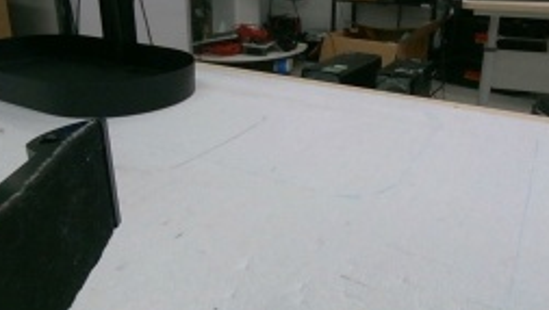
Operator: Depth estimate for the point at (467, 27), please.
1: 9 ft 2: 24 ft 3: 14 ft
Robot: 1: 9 ft
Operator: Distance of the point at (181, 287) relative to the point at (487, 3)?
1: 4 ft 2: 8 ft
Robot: 1: 4 ft
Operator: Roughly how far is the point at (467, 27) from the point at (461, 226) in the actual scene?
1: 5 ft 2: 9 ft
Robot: 2: 9 ft
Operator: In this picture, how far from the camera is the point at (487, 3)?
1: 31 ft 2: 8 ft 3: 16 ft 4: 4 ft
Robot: 4: 4 ft
